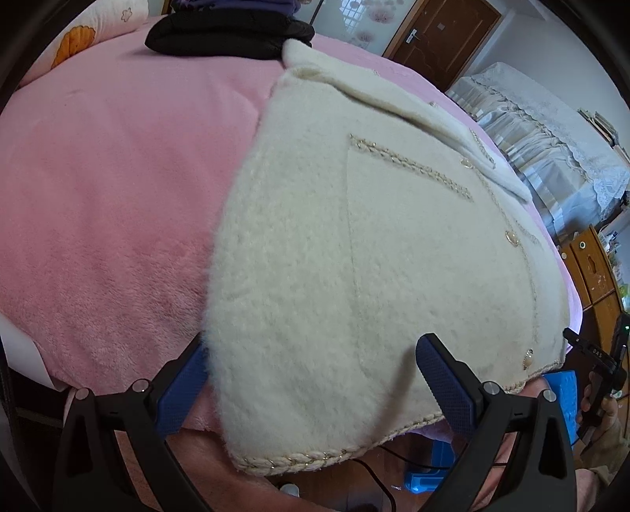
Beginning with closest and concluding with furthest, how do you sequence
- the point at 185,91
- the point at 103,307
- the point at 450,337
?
the point at 103,307, the point at 450,337, the point at 185,91

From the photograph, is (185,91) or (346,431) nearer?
(346,431)

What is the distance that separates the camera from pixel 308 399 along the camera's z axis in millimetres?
92

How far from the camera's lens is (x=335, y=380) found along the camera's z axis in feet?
0.320

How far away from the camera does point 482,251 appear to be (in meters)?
0.177

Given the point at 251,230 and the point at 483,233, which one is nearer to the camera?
the point at 251,230

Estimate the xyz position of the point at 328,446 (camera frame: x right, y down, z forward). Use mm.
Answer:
(7, 77, 86)

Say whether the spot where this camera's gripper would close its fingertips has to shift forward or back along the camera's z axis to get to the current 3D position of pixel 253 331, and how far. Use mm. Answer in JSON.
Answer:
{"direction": "back", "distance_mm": 36}

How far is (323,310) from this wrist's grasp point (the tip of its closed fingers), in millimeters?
28

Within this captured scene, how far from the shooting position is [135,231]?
104 millimetres

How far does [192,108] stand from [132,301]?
17.5 centimetres

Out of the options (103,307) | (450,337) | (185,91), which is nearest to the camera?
(103,307)

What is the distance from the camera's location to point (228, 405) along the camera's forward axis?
84 mm

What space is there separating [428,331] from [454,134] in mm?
354

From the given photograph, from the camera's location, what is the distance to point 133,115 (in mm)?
139

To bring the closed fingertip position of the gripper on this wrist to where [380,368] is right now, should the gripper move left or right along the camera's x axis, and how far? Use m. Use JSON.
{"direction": "right", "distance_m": 0.033}

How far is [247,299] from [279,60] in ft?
1.363

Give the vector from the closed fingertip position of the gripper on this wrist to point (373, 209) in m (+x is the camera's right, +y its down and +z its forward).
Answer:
(0.039, -0.072, 0.016)

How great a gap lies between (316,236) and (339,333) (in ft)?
0.162

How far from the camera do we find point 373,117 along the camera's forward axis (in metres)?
0.227

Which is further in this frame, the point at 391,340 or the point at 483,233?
the point at 483,233

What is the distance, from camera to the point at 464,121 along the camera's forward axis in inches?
23.38

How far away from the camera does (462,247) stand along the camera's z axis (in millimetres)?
167

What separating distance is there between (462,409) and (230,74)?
36.4 centimetres

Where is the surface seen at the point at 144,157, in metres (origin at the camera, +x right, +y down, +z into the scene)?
(-0.115, -0.077, 0.125)

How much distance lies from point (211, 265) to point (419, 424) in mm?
134

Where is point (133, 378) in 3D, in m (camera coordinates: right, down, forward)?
(-0.079, 0.048, 0.078)
